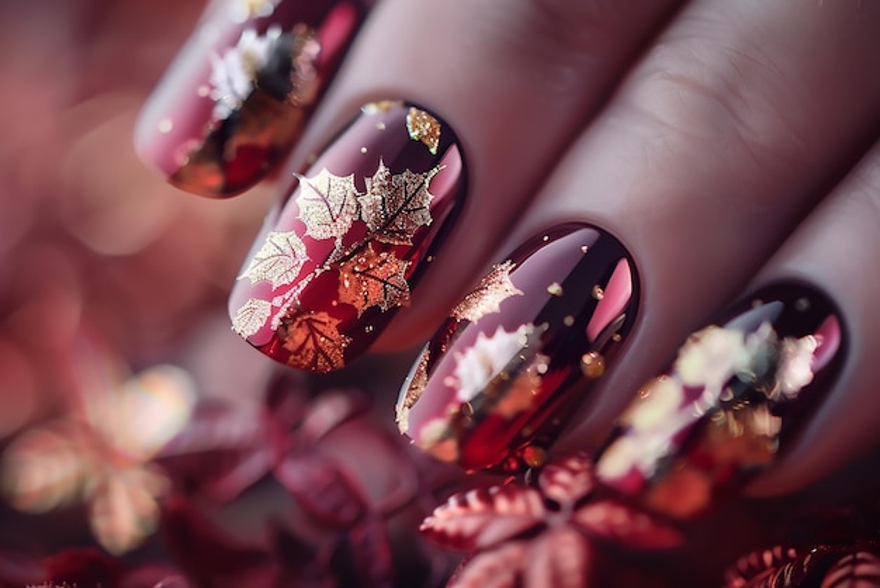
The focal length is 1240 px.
Operator: How far does the camera sit from the dried leaf at (484, 516)?
Robot: 7cm
Operator: camera to the surface at (592, 89) distance pls
Robot: 8cm
Operator: Estimate the true distance between the long almond nail at (352, 239) and the dried leaf at (484, 516).
Robot: 2cm
Operator: Distance of the long almond nail at (352, 239) from the lens?
Robot: 7cm
Operator: need distance the surface at (236, 80) to the surface at (592, 89)
Robot: 2cm
Operator: Estimate the camera's range to the surface at (236, 80).
Robot: 8cm
Operator: What distance separates the surface at (232, 23) from the camera?
Robot: 8cm
Operator: How far away does the surface at (162, 241) sit from the point where this was shot?
Robot: 8cm
